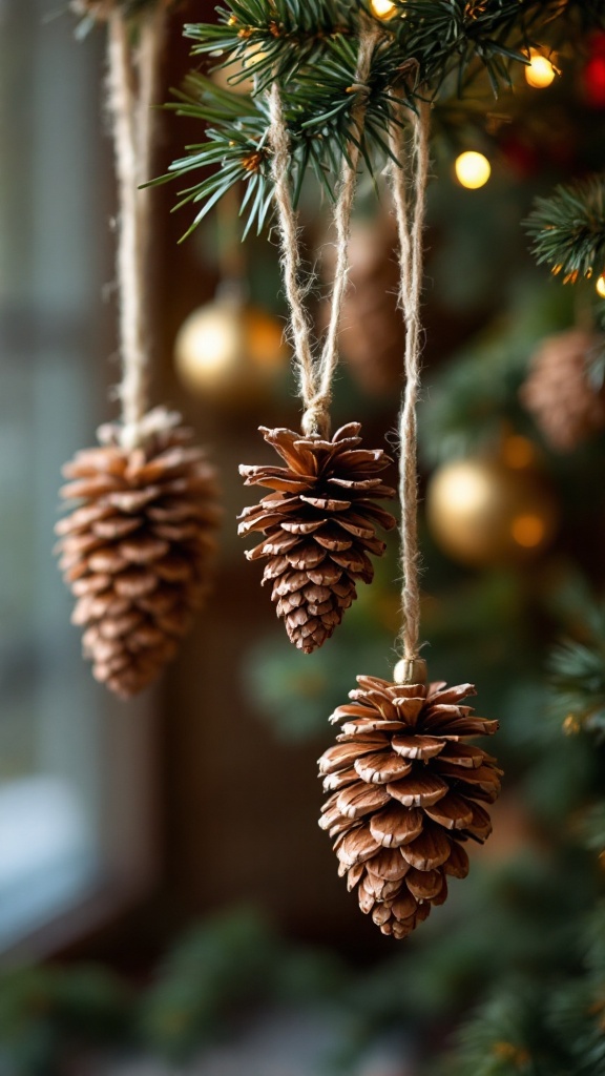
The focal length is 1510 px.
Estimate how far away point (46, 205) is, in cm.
88.8
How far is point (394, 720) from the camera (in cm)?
41.8
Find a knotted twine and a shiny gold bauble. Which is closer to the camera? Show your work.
Knotted twine: at (412, 361), depth ~ 41.3 cm
Shiny gold bauble: at (492, 507), depth ~ 65.4 cm
Comparison: 41.3 < 65.4
Answer: knotted twine
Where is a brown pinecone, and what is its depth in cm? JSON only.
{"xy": [138, 551], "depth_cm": 47.8}
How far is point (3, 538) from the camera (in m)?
0.873
